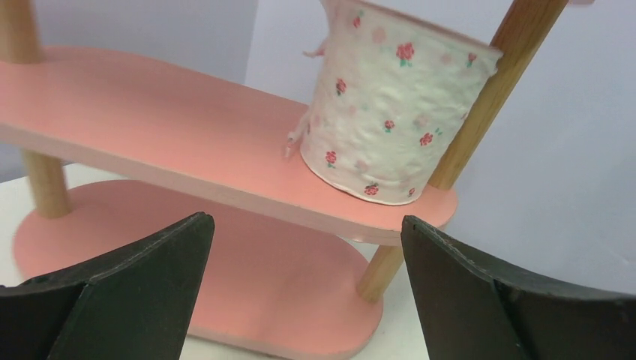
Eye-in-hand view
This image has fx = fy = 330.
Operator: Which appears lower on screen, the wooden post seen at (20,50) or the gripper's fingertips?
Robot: the gripper's fingertips
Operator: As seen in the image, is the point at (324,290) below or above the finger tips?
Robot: below
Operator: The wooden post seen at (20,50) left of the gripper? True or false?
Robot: true
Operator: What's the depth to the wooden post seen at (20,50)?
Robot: 9.9 inches
